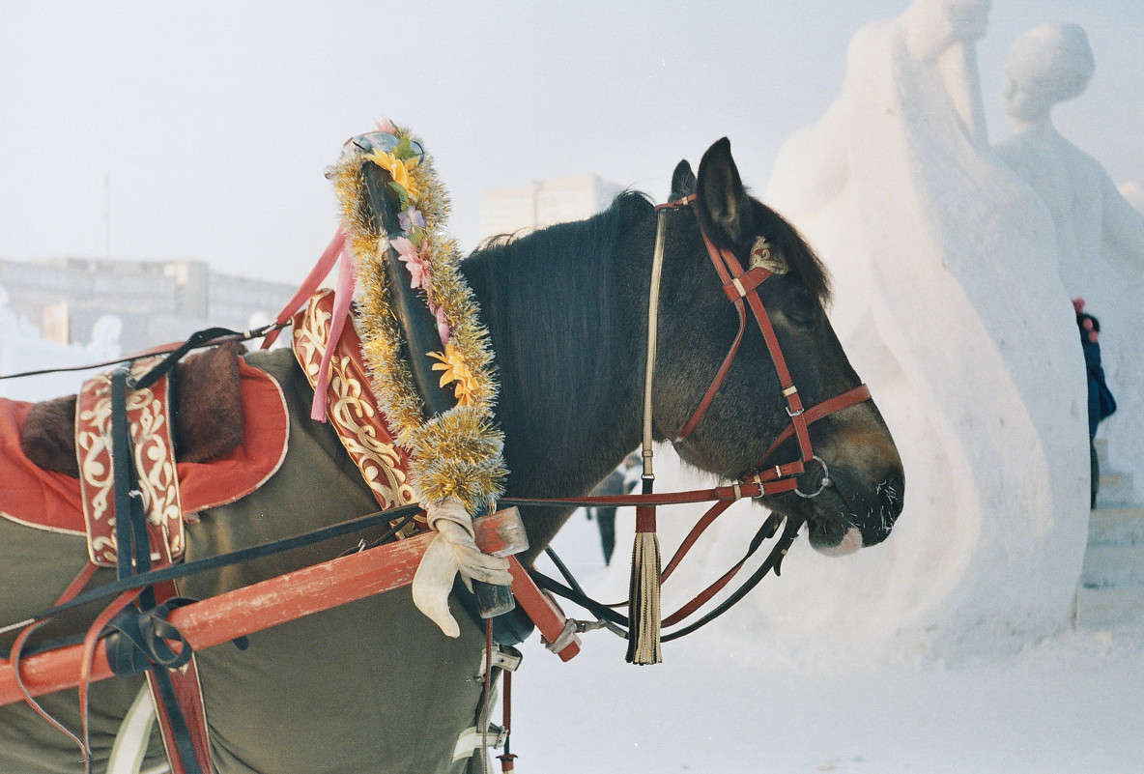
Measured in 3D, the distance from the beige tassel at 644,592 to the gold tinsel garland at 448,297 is 0.62 metres.
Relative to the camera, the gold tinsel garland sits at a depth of 1.84 metres.
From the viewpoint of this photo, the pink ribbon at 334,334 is 1.82 metres away.
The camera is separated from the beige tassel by 2.06 metres.
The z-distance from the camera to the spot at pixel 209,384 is 1.81 metres.
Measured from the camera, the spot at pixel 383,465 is 1.81 metres away.
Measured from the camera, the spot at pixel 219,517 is 1.75 metres away.
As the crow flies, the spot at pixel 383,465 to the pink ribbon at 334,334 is 0.21 metres.
